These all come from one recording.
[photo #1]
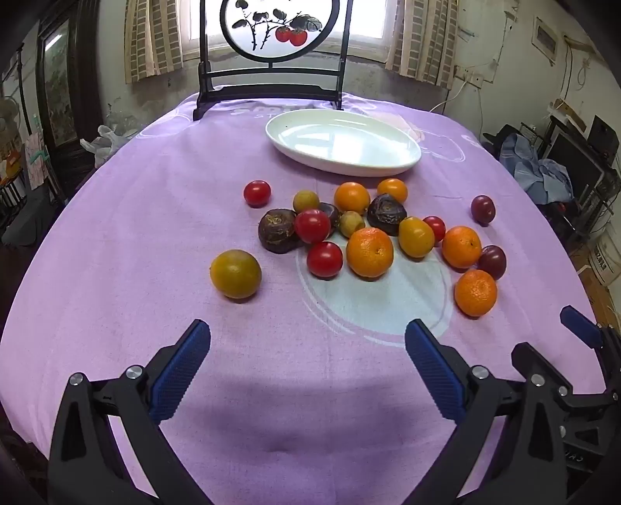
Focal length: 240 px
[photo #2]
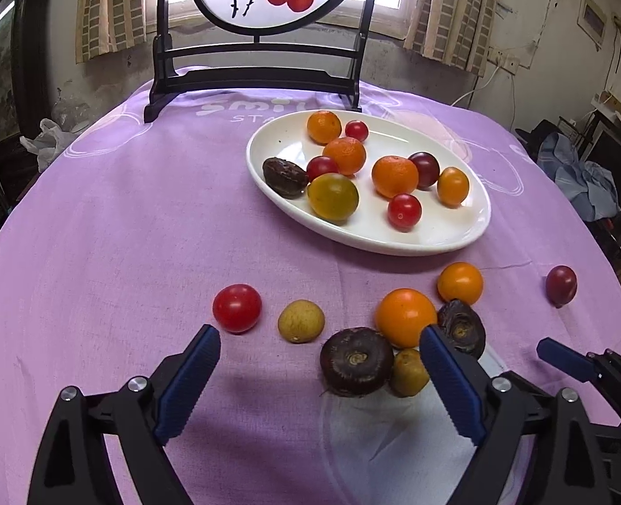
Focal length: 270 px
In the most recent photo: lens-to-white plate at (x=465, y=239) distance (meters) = 0.188
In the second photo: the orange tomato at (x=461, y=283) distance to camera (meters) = 0.176
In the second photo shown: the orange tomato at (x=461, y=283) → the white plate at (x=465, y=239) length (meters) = 0.037
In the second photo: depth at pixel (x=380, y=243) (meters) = 0.175
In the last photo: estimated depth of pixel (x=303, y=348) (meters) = 0.161
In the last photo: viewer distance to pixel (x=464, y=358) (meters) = 0.081
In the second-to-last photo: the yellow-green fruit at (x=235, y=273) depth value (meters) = 0.168
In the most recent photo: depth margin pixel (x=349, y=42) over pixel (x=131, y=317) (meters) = 0.651
